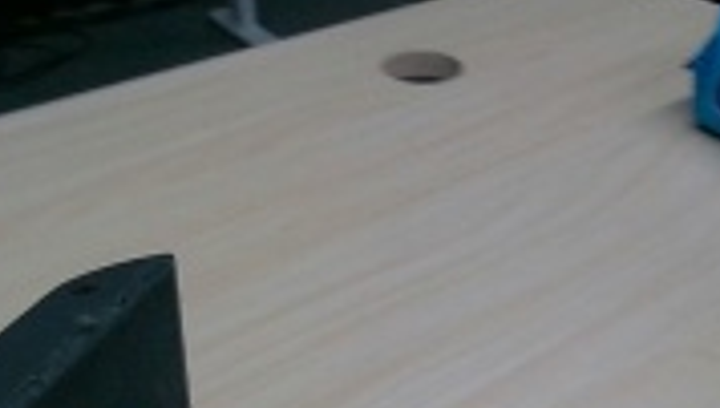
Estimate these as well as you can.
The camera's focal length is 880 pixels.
Between the spot at (313, 397) and the spot at (216, 66), what's the distance, in millimetres? Answer: 287 mm.
Between the spot at (103, 119) and the spot at (556, 143), what's the distance, in millimetres? Answer: 242 mm.
Between the spot at (82, 159) and the spot at (305, 151), what's the distance, in millimetres? Answer: 109 mm.
Checking: how far is the spot at (313, 397) from my camera right now, in millimetres? Answer: 313 mm.
Distance of the spot at (103, 119) from camera < 700 mm? Answer: Yes.
Which has the larger depth value, the spot at (620, 14) or the spot at (305, 151)? Answer: The spot at (620, 14).
